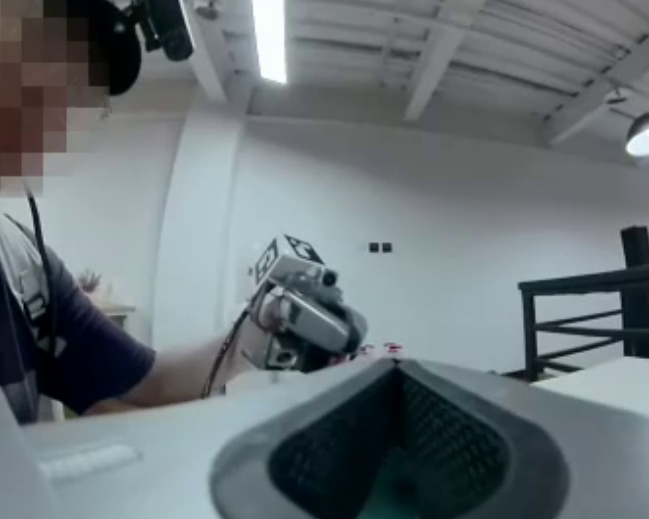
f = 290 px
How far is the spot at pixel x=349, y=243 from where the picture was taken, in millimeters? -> Around 2705 mm
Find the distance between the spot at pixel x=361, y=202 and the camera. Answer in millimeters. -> Around 2721 mm
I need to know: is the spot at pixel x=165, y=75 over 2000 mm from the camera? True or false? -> True
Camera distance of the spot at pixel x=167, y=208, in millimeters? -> Around 2685 mm
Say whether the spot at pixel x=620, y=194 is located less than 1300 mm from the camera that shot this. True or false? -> False
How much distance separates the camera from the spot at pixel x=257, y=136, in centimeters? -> Around 283.0 cm
